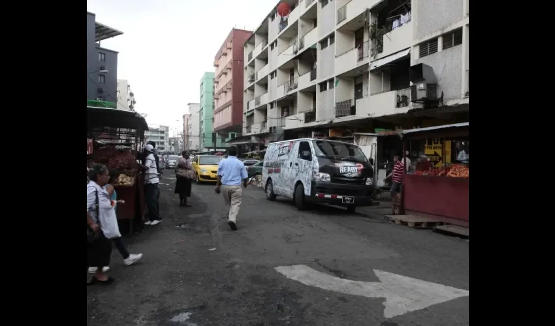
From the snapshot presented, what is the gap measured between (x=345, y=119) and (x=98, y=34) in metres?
39.1

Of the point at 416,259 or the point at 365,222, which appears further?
the point at 365,222

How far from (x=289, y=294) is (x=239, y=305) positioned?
2.05ft

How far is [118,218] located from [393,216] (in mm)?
6497

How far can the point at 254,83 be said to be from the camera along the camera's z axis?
146ft

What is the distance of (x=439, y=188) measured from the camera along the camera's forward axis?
9.14 m

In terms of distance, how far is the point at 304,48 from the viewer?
2992cm

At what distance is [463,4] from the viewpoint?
49.6ft

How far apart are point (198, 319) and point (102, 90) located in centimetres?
5124

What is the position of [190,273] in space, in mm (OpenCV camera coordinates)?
(-1145, 1454, 5121)

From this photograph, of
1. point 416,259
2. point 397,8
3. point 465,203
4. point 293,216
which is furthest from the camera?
point 397,8

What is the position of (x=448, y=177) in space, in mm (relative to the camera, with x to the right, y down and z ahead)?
(3921, 322, 8953)

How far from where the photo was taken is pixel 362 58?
22062 millimetres

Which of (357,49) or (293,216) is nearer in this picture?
(293,216)

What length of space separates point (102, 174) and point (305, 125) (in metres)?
25.0

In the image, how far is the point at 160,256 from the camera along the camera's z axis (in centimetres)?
604

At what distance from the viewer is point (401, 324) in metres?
3.59

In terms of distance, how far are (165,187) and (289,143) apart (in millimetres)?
8997

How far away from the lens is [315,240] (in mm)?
7301

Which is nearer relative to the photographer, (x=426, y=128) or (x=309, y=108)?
(x=426, y=128)

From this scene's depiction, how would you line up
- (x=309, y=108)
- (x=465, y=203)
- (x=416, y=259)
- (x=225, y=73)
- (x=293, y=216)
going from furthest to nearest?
1. (x=225, y=73)
2. (x=309, y=108)
3. (x=293, y=216)
4. (x=465, y=203)
5. (x=416, y=259)

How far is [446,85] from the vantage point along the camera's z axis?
15992mm

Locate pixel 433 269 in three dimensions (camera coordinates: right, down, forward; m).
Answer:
(2.23, 1.52, 5.56)
